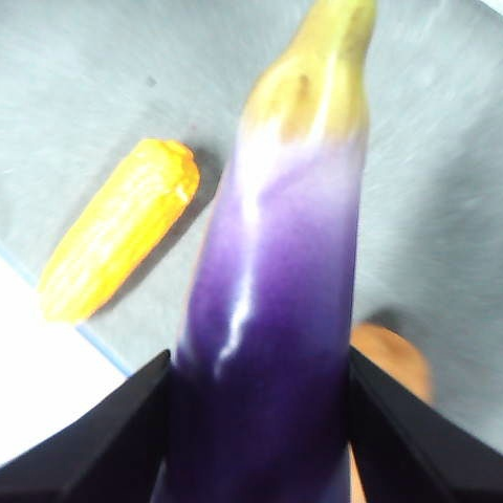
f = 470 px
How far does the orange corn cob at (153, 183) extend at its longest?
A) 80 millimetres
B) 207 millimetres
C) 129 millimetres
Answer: C) 129 millimetres
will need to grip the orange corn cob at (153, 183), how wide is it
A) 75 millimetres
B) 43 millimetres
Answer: B) 43 millimetres
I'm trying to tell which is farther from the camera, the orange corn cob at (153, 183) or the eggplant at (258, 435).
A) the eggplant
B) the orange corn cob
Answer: B) the orange corn cob
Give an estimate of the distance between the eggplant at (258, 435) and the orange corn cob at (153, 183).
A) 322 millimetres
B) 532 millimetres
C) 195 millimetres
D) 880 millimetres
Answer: C) 195 millimetres
